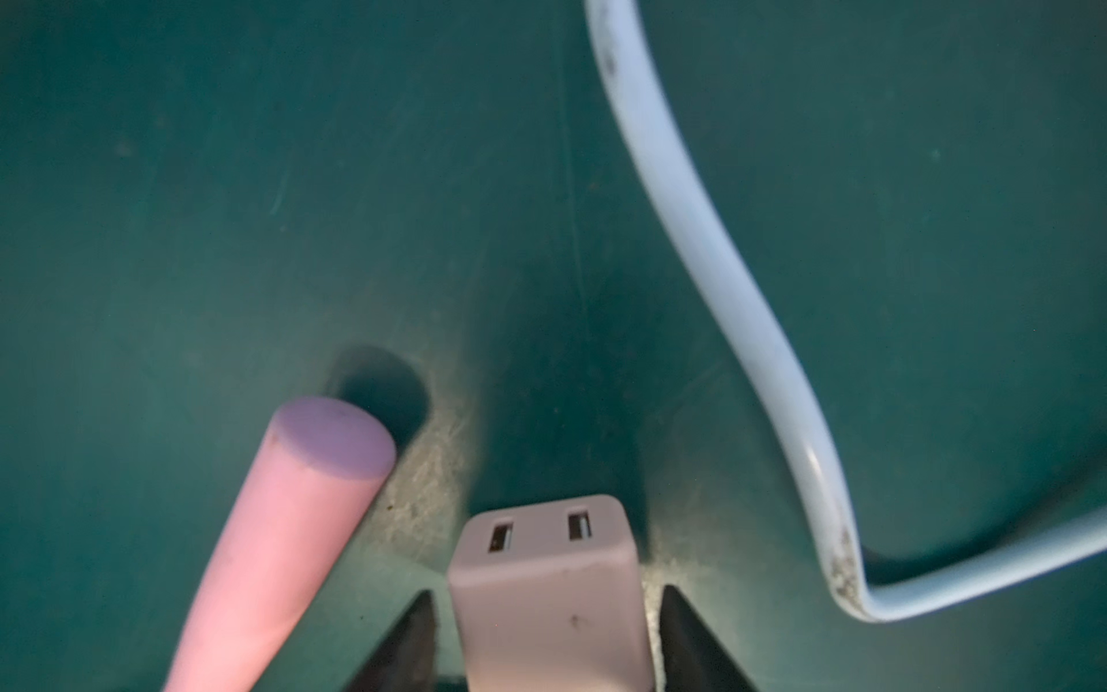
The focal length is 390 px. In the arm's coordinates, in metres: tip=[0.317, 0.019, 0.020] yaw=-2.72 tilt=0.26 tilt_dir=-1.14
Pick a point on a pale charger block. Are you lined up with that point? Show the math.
Pale charger block: at (548, 605)
Where the gripper would land: (546, 596)
Error right in the picture ≈ 0.001 m
Error up in the picture ≈ 0.009 m (measured in the arm's xy plane; from this camera angle, the point appears below the landing spot)
Picture right, in the arm's axes = (cos(yaw), sin(yaw)) = (cos(-2.72), sin(-2.72)) = (-0.912, -0.409)
Picture up, in the arm's axes = (-sin(yaw), cos(yaw)) = (0.409, -0.912)
Move = error right * picture right + error up * picture up = 0.001 * (-0.912, -0.409) + 0.009 * (0.409, -0.912) = (0.003, -0.009) m
New position = tip + move = (0.317, 0.019) + (0.003, -0.009) = (0.320, 0.010) m
Length of the move = sqrt(0.003^2 + (-0.009)^2) = 0.009 m
Lined up (within 0.02 m)? 0.009 < 0.02, so yes
